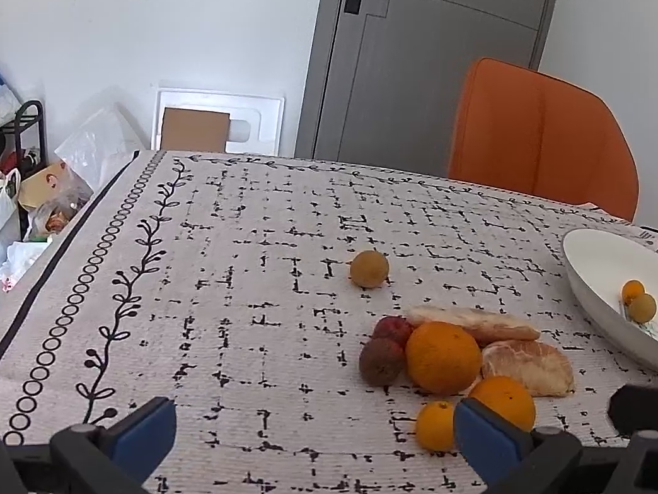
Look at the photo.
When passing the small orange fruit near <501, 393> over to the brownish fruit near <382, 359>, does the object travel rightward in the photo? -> no
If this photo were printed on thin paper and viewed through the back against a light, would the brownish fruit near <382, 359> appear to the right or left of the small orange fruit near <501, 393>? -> right
